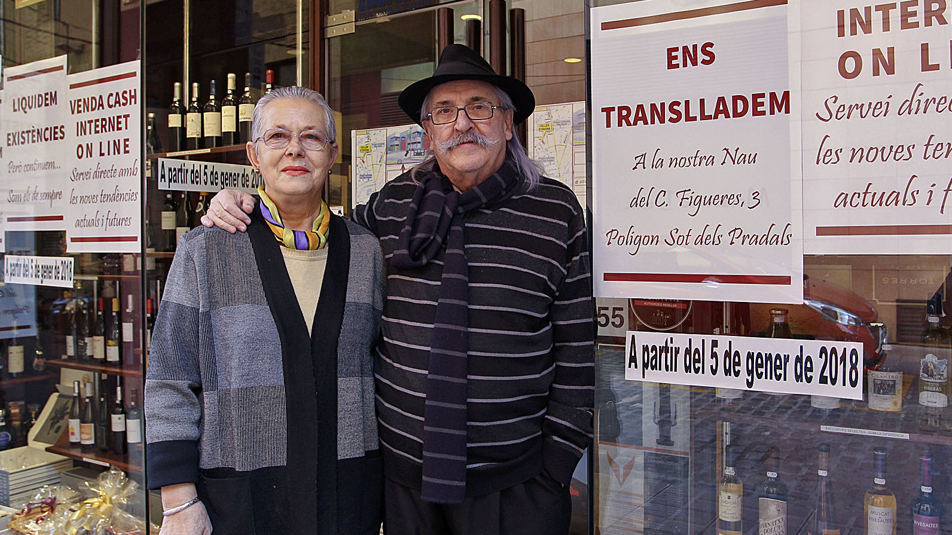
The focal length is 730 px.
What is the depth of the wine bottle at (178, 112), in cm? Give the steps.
Edges: (178, 81), (174, 150)
Actual size ≈ 33.5 cm
Size in pixels = √((178 − 174)² + (150 − 81)²) = 69 px
Distance = focal length × actual size ÷ size in pixels = 730 × 33.5 ÷ 69 = 354.4 cm
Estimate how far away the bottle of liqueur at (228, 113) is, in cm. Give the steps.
Edges: (229, 73), (228, 145)
Actual size ≈ 35.7 cm
Size in pixels = √((229 − 228)² + (145 − 73)²) = 72 px
Distance = focal length × actual size ÷ size in pixels = 730 × 35.7 ÷ 72 = 362.0 cm
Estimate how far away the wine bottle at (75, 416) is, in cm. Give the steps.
Edges: (75, 380), (74, 444)
Actual size ≈ 28.8 cm
Size in pixels = √((75 − 74)² + (444 − 380)²) = 64 px
Distance = focal length × actual size ÷ size in pixels = 730 × 28.8 ÷ 64 = 328.5 cm
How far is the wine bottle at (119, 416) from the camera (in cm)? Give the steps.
Edges: (117, 385), (119, 454)
Actual size ≈ 30.0 cm
Size in pixels = √((119 − 117)² + (454 − 385)²) = 69 px
Distance = focal length × actual size ÷ size in pixels = 730 × 30.0 ÷ 69 = 317.4 cm
